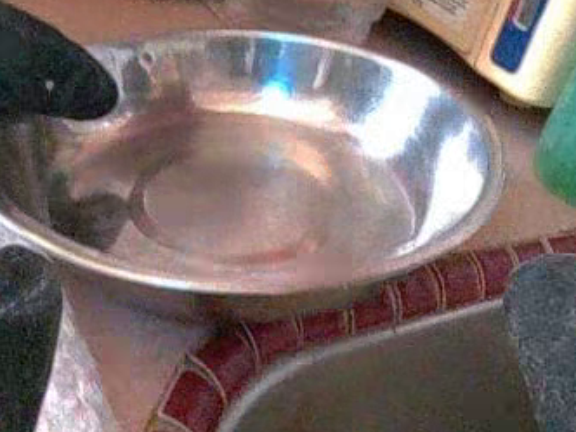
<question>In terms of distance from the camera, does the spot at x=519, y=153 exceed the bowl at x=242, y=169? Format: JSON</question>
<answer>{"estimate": true}</answer>
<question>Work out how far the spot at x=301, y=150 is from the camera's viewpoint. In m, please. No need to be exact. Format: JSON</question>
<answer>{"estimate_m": 0.28}</answer>
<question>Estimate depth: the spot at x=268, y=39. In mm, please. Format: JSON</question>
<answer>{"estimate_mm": 282}</answer>
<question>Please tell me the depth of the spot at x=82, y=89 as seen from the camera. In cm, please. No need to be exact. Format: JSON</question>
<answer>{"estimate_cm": 23}</answer>
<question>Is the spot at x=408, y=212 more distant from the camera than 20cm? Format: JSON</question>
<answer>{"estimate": true}</answer>
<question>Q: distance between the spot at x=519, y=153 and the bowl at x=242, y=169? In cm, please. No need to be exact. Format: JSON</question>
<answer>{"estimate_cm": 14}</answer>
